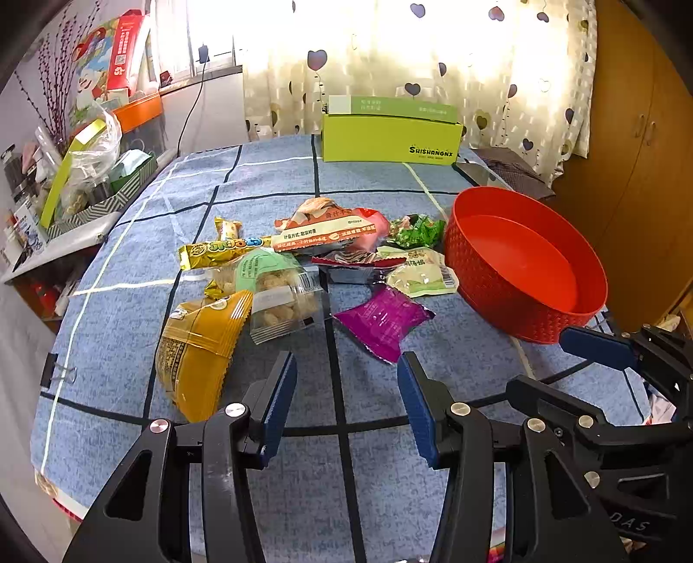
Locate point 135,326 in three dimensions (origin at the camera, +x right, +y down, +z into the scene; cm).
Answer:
(-21.2, 3.6, 20.7)

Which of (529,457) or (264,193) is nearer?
(529,457)

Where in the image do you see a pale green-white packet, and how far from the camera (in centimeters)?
[422, 273], 23.5 centimeters

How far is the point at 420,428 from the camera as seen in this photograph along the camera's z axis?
0.255 ft

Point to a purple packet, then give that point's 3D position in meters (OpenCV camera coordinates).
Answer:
(381,321), at (0.027, 0.023, 0.190)

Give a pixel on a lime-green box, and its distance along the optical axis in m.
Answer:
(390,134), 0.410 m

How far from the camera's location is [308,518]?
0.120 m

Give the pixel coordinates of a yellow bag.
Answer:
(197, 347)

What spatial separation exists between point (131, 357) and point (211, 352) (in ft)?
0.434

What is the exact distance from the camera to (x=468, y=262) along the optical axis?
0.219 meters

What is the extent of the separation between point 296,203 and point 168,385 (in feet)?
0.908

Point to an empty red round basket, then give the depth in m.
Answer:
(485, 277), 0.203 m

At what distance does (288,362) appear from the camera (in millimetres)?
107

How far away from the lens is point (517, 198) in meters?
0.296

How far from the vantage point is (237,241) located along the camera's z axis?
0.749 ft

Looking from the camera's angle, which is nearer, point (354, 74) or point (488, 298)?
point (488, 298)

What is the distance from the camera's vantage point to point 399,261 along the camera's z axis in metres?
0.185

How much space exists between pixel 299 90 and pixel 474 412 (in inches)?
30.37

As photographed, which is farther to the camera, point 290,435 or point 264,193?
point 264,193

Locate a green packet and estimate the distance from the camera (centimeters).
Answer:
(418, 232), 26.9 centimeters

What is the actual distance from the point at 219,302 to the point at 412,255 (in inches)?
6.84

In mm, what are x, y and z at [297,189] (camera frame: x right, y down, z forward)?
(-68, -147, 365)

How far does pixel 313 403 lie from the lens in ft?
0.577
